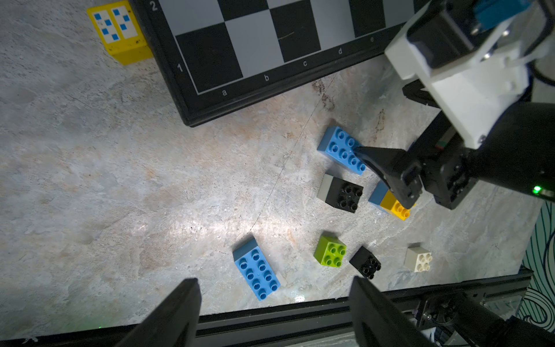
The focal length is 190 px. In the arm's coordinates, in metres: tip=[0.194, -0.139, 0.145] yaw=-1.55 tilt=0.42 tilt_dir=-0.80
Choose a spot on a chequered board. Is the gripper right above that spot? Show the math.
Chequered board: pixel (238, 39)
Spot straight below the gripper: (236, 201)
Error right in the picture: about 0.001 m
Error up in the picture: about 0.141 m
Picture right, in the arm's axes = (cos(yaw), sin(yaw)) = (cos(-1.55), sin(-1.55)) = (0.021, -1.000)
Picture up, in the arm's axes = (-sin(yaw), cos(yaw)) = (1.000, 0.021)
Move = error right * picture right + error up * picture up = 0.001 * (0.021, -1.000) + 0.141 * (1.000, 0.021) = (0.141, 0.002) m
New position = tip + move = (0.194, -0.139) + (0.141, 0.002) = (0.335, -0.137) m
Length of the move = sqrt(0.141^2 + 0.002^2) = 0.141 m
Lined up (within 0.02 m)? 0.141 >= 0.02, so no
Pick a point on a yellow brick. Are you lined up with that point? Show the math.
Yellow brick: pixel (390, 204)
Spot straight below the gripper: (236, 201)
Error right in the picture: about 0.194 m
Error up in the picture: about -0.014 m
Picture right, in the arm's axes = (cos(yaw), sin(yaw)) = (cos(-1.55), sin(-1.55)) = (0.021, -1.000)
Picture up, in the arm's axes = (-sin(yaw), cos(yaw)) = (1.000, 0.021)
Move = error right * picture right + error up * picture up = 0.194 * (0.021, -1.000) + (-0.014) * (1.000, 0.021) = (-0.010, -0.194) m
New position = tip + move = (0.194, -0.139) + (-0.010, -0.194) = (0.184, -0.333) m
Length of the move = sqrt((-0.010)^2 + (-0.194)^2) = 0.194 m
Lined up (within 0.02 m)? 0.194 >= 0.02, so no
